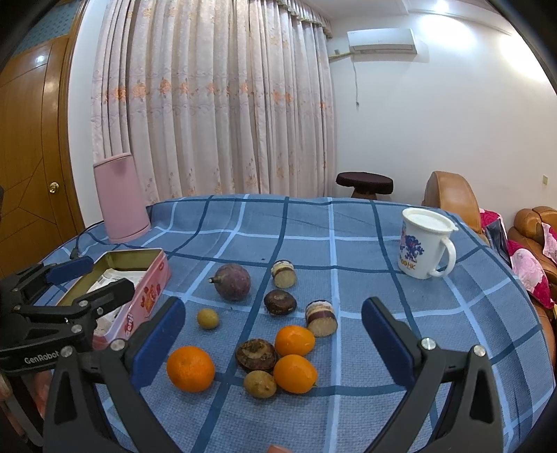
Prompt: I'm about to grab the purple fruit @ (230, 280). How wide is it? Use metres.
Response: 0.050 metres

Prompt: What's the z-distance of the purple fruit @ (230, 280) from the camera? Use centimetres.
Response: 26.0 centimetres

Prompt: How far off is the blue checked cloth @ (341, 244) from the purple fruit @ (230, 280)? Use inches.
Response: 9.3 inches

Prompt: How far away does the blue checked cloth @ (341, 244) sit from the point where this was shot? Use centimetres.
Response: 39.9 centimetres

